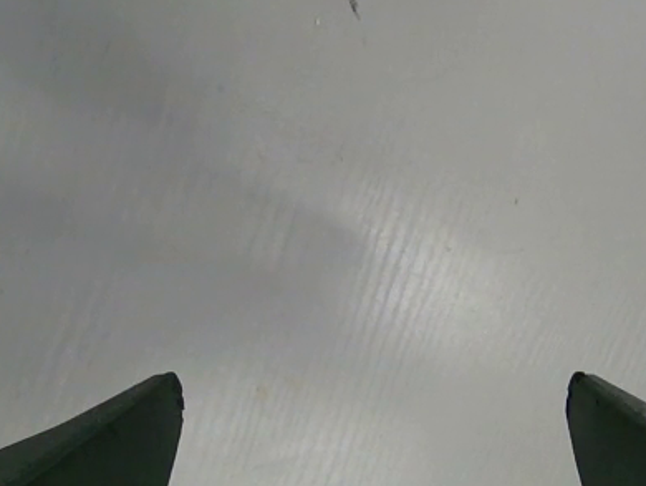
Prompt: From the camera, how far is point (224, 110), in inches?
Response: 8.4 in

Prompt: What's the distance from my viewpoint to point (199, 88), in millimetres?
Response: 212 mm

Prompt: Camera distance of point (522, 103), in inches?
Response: 9.1 in

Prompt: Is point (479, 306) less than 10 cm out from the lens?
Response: no

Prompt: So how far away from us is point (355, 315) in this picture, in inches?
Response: 9.1 in

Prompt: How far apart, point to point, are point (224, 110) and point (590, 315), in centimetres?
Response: 15.8 cm

